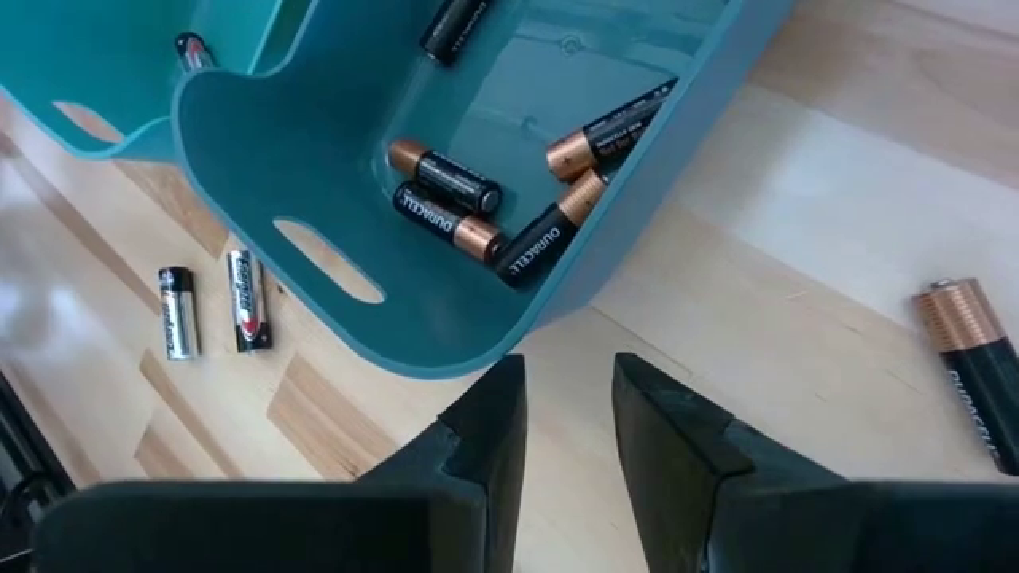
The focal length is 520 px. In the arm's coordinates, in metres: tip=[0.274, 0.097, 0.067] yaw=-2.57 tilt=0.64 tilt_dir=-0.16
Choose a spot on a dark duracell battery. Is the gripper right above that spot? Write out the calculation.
Dark duracell battery: pixel (975, 349)
Where the gripper would land: (649, 356)
Offset right in the picture ≈ 0.083 m
Offset up in the picture ≈ 0.006 m
Picture right, in the arm's axes = (cos(yaw), sin(yaw)) = (cos(-2.57), sin(-2.57)) = (-0.841, -0.541)
Picture up, in the arm's axes = (-sin(yaw), cos(yaw)) = (0.541, -0.841)
Move = offset right · picture right + offset up · picture up = 0.083 · (-0.841, -0.541) + 0.006 · (0.541, -0.841) = (-0.067, -0.050) m
Goal = tip + move = (0.274, 0.097) + (-0.067, -0.050) = (0.207, 0.047) m
Length of the move = √((-0.067)² + (-0.050)²) = 0.084 m
Lined up (within 0.02 m)? 0.084 ≥ 0.02, so no
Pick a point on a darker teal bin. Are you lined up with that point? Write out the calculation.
Darker teal bin: pixel (284, 134)
Where the gripper would land: (649, 356)
Offset right in the picture ≈ -0.114 m
Offset up in the picture ≈ 0.078 m
Picture right, in the arm's axes = (cos(yaw), sin(yaw)) = (cos(-2.57), sin(-2.57)) = (-0.841, -0.541)
Picture up, in the arm's axes = (-sin(yaw), cos(yaw)) = (0.541, -0.841)
Move = offset right · picture right + offset up · picture up = -0.114 · (-0.841, -0.541) + 0.078 · (0.541, -0.841) = (0.138, -0.004) m
Goal = tip + move = (0.274, 0.097) + (0.138, -0.004) = (0.412, 0.093) m
Length of the move = √(0.138² + (-0.004)²) = 0.138 m
Lined up (within 0.02 m)? 0.138 ≥ 0.02, so no
